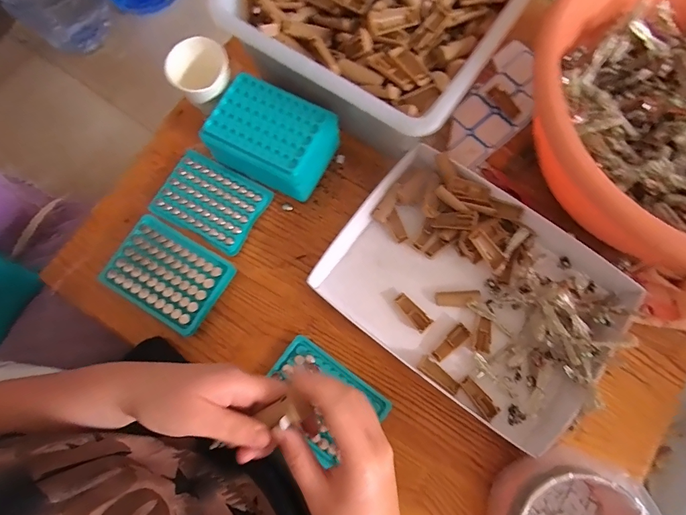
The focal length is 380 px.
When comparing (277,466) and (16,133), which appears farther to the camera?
(16,133)

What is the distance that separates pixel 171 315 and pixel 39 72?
4.162 feet

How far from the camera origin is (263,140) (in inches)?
17.15

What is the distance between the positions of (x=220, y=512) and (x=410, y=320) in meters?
0.26

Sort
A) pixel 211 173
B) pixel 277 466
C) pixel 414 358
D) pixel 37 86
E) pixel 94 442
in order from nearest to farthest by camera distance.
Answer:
pixel 94 442, pixel 277 466, pixel 414 358, pixel 211 173, pixel 37 86

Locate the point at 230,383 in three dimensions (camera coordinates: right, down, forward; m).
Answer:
(-0.082, 0.092, 0.275)

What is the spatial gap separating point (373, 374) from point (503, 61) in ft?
1.44

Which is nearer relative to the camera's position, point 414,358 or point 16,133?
point 414,358

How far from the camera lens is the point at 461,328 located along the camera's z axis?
1.358ft

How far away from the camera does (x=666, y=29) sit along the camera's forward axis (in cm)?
43.2

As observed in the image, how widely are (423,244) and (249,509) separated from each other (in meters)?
0.32

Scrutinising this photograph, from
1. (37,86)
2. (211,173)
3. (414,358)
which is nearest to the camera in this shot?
(414,358)

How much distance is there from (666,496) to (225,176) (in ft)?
2.90

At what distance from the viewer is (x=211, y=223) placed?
47.5 centimetres

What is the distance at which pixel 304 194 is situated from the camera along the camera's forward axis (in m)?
0.47

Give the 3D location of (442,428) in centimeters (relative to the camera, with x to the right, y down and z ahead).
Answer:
(10.9, 18.6, 39.9)

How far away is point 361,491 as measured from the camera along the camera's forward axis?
0.775 feet

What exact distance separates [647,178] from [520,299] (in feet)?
0.59

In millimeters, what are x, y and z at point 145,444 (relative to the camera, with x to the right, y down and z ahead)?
(-162, 155, 310)

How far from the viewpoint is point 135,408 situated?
0.27 m

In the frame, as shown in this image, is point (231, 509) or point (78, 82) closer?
point (231, 509)

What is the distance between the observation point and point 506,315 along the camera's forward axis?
0.42 m

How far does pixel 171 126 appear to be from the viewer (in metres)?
0.53
